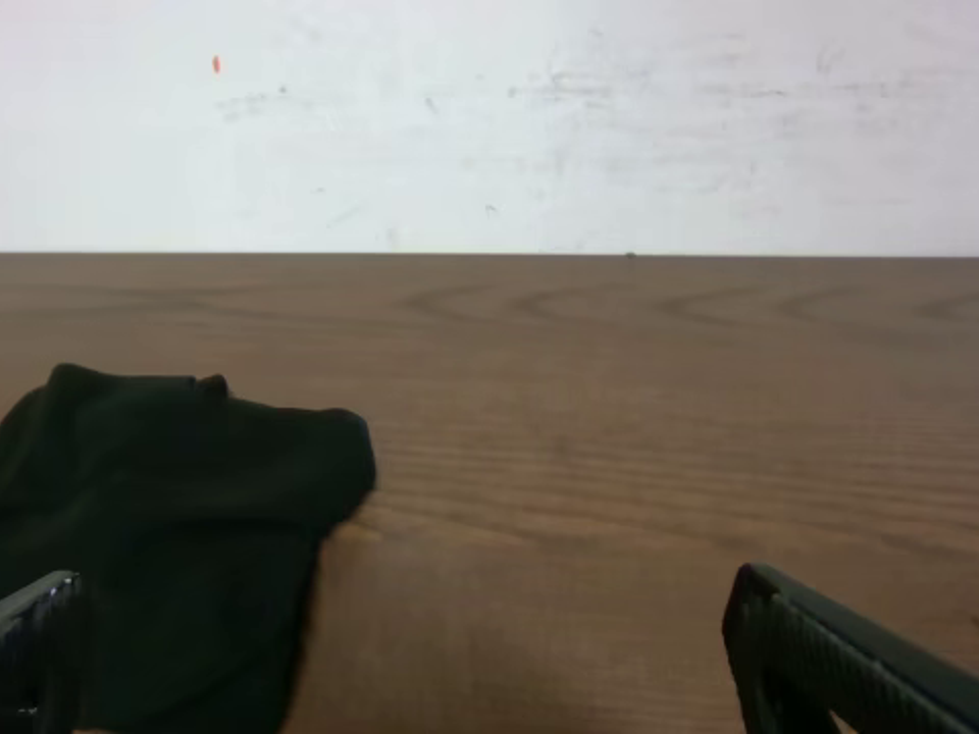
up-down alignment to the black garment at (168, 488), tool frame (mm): down 90
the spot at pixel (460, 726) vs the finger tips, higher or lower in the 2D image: lower
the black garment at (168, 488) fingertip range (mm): 197
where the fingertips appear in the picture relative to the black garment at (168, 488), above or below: below
